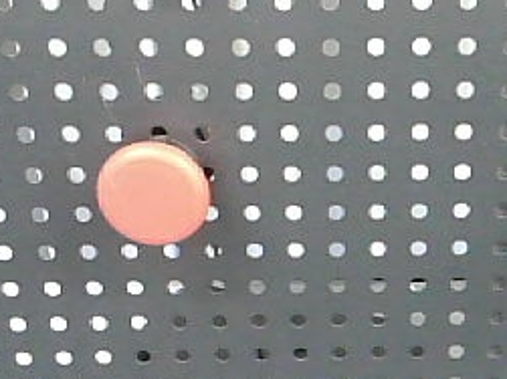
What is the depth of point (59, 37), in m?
0.344
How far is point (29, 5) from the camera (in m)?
0.340
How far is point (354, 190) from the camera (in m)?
0.372
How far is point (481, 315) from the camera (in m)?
0.397
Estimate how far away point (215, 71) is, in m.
0.350
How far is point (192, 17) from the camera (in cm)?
34.2
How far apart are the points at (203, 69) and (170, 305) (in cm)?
9.6
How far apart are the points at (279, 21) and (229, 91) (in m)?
0.031
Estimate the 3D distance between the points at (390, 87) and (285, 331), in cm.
10.9
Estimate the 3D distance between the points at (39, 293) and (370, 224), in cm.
13.2
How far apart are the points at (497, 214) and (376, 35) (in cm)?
8.2
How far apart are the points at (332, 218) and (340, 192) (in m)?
0.011
